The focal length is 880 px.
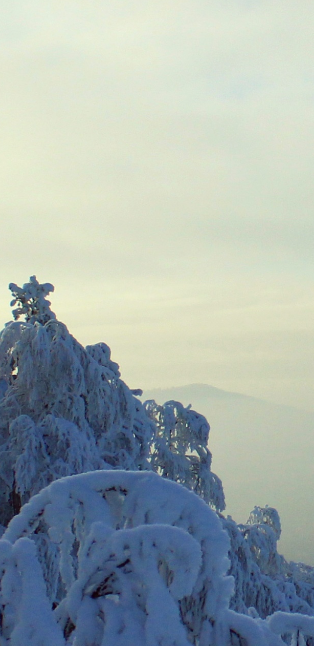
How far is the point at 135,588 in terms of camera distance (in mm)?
4057

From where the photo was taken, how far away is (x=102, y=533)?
4121 mm

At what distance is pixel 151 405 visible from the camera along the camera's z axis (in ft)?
49.2

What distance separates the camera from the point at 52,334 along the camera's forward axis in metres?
12.6

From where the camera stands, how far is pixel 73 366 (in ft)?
40.7

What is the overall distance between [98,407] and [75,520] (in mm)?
8852

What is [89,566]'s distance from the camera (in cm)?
410

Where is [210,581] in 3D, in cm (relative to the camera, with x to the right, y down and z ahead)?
(25, 120, 413)

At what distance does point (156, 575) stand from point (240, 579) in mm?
9367

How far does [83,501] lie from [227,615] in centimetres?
86

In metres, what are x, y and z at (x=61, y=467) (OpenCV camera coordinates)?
(-1.27, 1.93, 11.67)

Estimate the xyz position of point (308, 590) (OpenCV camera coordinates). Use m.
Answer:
(2.61, 4.64, 15.43)

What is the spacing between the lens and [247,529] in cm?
1494

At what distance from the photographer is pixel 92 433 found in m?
13.0

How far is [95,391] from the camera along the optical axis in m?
13.1
